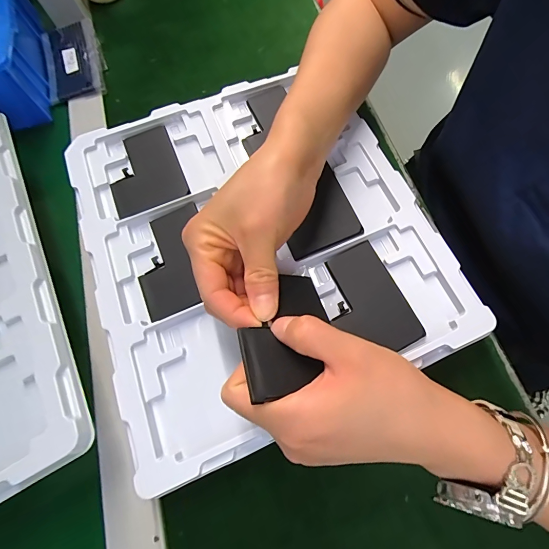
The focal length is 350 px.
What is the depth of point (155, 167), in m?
0.34
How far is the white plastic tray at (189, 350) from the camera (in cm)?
32.0
